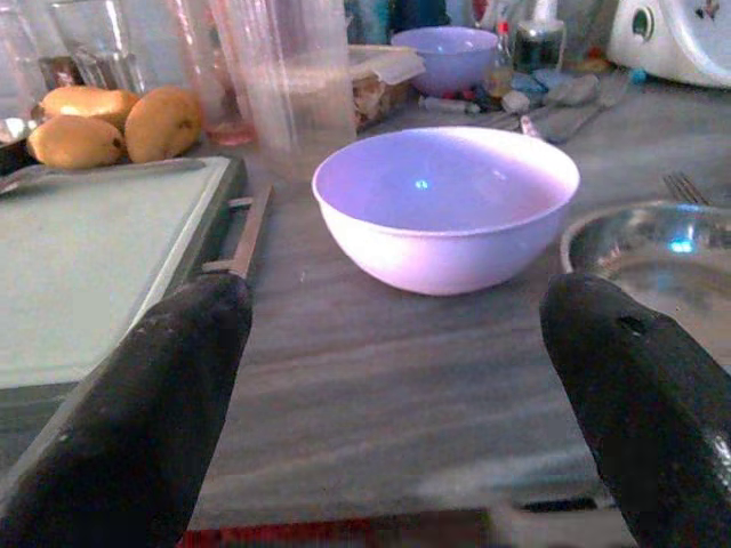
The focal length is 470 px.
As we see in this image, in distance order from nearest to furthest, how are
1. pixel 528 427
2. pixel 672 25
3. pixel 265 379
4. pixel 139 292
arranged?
pixel 528 427 < pixel 265 379 < pixel 139 292 < pixel 672 25

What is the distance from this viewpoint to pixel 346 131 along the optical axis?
1.305ft

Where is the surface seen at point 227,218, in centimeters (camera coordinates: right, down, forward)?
(-10.0, -4.0, 33.6)

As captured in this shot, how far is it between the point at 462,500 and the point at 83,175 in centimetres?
39.7

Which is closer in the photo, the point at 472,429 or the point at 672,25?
the point at 472,429

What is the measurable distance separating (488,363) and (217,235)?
0.199 metres

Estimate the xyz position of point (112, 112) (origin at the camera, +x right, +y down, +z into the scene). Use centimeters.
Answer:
(-26.1, -16.6, 47.6)

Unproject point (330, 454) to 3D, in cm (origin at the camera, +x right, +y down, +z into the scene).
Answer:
(-1.4, 7.0, 17.7)

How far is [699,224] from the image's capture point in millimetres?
246

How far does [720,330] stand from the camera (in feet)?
0.678

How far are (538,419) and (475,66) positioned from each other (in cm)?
45.5

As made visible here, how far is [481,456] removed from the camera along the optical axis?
171mm

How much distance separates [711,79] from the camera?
1.510 feet

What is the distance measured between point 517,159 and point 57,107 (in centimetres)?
48.6

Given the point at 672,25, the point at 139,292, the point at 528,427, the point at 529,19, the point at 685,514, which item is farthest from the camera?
the point at 529,19

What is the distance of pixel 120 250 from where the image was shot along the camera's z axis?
29.1cm

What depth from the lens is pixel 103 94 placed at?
488 millimetres

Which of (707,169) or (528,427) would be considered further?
(707,169)

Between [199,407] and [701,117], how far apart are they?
53.5 cm

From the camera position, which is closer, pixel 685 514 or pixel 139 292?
pixel 685 514

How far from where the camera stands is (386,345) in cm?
22.2

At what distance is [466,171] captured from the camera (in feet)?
0.958

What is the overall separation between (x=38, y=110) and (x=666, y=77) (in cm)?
79.3
